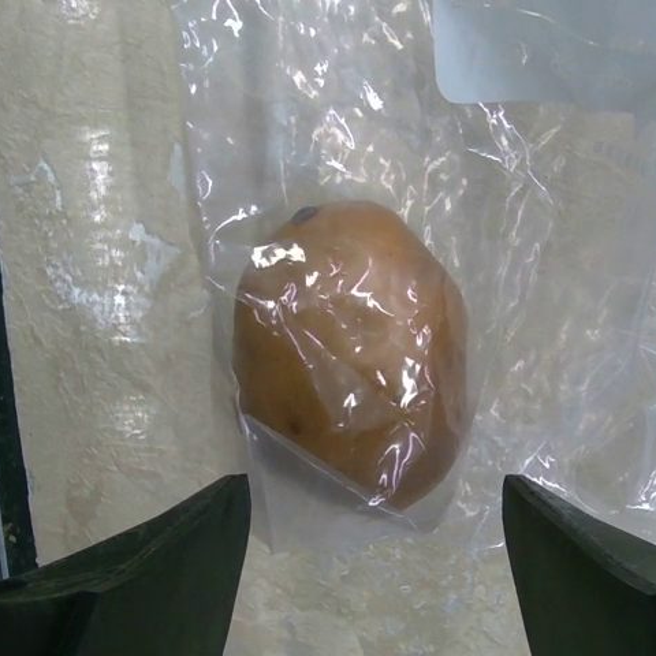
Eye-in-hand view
Laterally, the brown fruit at <347, 313> lies away from the gripper tips by 0.007 m to the left.
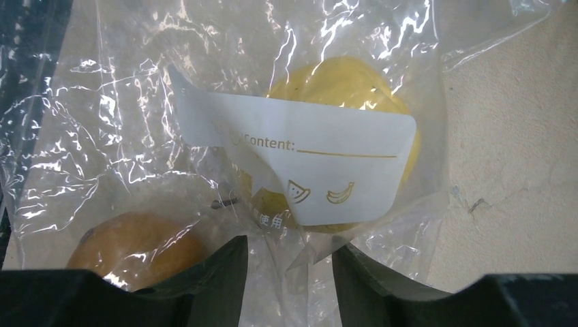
Laterally, the yellow fruit at <340, 82> lies away from the gripper tips by 0.024 m to the right.
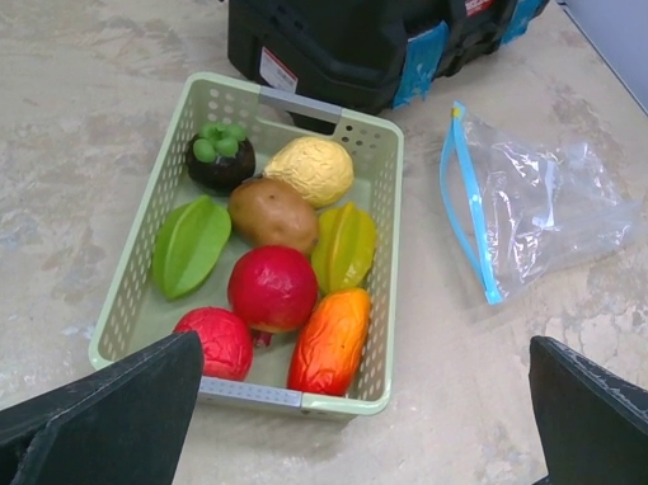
Laterally, the pale green basket at <220, 98> lies away from the gripper tips by 0.155 m to the left.
